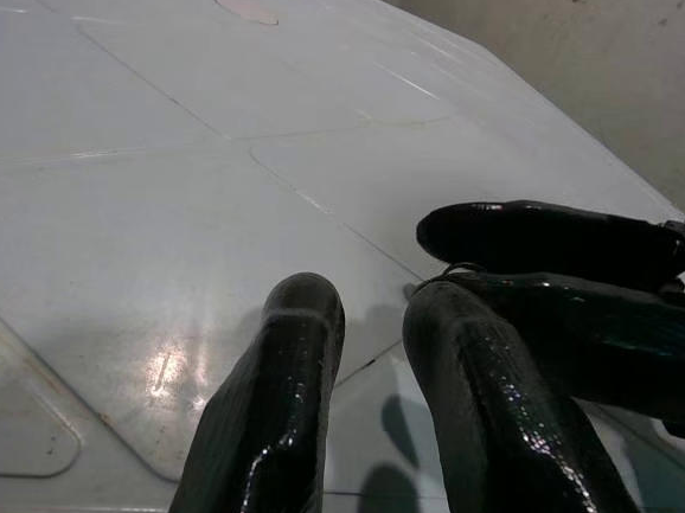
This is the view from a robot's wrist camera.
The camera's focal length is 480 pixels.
[INFO] the surface at column 206, row 110 camera depth (inches): 8.1
[INFO] measured distance the surface at column 593, row 64 to the surface at column 158, row 434 (inches): 37.1
[INFO] estimated depth of the surface at column 269, row 21 (inches): 14.2
[INFO] the surface at column 158, row 434 z distance from camera (inches): 3.7
